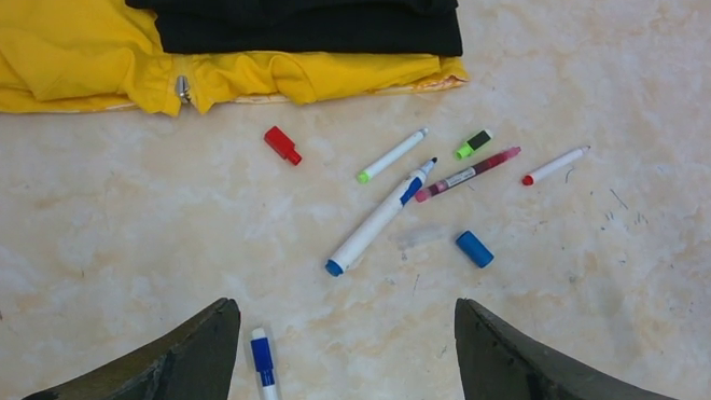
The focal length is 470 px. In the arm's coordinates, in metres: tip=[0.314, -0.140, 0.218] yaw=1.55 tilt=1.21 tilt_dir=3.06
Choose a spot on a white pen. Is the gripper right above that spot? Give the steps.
White pen: at (413, 140)
Where the gripper would land: (296, 367)
Gap right in the image: about 0.092 m
Gap up in the image: about 0.191 m
Image right, in the arm's axes = (cos(yaw), sin(yaw)) = (cos(1.55), sin(1.55)) = (0.021, 1.000)
Image up, in the arm's axes = (-sin(yaw), cos(yaw)) = (-1.000, 0.021)
Move = gap right * image right + gap up * image up = 0.092 * (0.021, 1.000) + 0.191 * (-1.000, 0.021) = (-0.189, 0.096) m
Target = tip + move = (0.314, -0.140) + (-0.189, 0.096) = (0.125, -0.044) m
Distance to move = sqrt((-0.189)^2 + 0.096^2) = 0.212 m
Lined up (within 0.02 m)? 0.212 >= 0.02, so no
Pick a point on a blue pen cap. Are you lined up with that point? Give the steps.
Blue pen cap: at (470, 245)
Where the gripper would land: (296, 367)
Gap right in the image: about 0.137 m
Gap up in the image: about 0.099 m
Image right, in the arm's axes = (cos(yaw), sin(yaw)) = (cos(1.55), sin(1.55)) = (0.021, 1.000)
Image up, in the arm's axes = (-sin(yaw), cos(yaw)) = (-1.000, 0.021)
Move = gap right * image right + gap up * image up = 0.137 * (0.021, 1.000) + 0.099 * (-1.000, 0.021) = (-0.096, 0.139) m
Target = tip + move = (0.314, -0.140) + (-0.096, 0.139) = (0.218, -0.001) m
Distance to move = sqrt((-0.096)^2 + 0.139^2) = 0.169 m
Lined up (within 0.02 m)? 0.169 >= 0.02, so no
